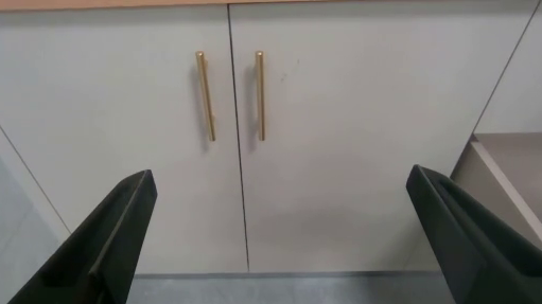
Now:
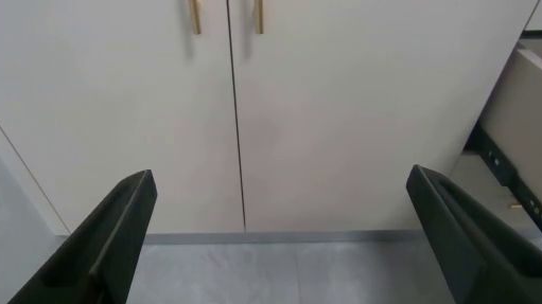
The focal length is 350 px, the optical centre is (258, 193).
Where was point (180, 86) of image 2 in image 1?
[196, 170]
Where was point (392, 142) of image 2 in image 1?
[373, 207]
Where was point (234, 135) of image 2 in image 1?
[240, 203]
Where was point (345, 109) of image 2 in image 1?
[332, 185]
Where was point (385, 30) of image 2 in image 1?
[362, 132]
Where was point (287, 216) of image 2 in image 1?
[285, 260]
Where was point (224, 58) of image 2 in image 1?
[232, 151]
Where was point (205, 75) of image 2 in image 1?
[217, 163]
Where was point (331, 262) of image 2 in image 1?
[324, 296]
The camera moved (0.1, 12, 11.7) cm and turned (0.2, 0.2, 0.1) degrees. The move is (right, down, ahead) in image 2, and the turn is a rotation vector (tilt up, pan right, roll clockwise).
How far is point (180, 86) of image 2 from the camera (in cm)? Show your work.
Same point in image 1: (196, 170)
Lens distortion: small
Without the rotation = (196, 170) rotated by (-0.2, -0.2, -0.1) degrees = (195, 171)
Parallax in y = 171 - 86 = 85 px
Pixels from centre = 171 - 193 = -22 px
Depth = (focal length × move down - pixels from centre × move ahead) / parallax = (350 × 12 - (-22) × 11.7) / 85 = (4200 - (-257.4)) / 85 = 4457.4 / 85 = 52.4 cm
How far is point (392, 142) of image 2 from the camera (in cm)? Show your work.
Same point in image 1: (373, 207)
Lens distortion: small
Without the rotation = (373, 207) rotated by (-0.2, -0.2, -0.1) degrees = (372, 208)
Parallax in y = 208 - 142 = 66 px
Pixels from centre = 208 - 193 = 15 px
Depth = (focal length × move down - pixels from centre × move ahead) / parallax = (350 × 12 - 15 × 11.7) / 66 = (4200 - 175.5) / 66 = 4024.5 / 66 = 61.0 cm
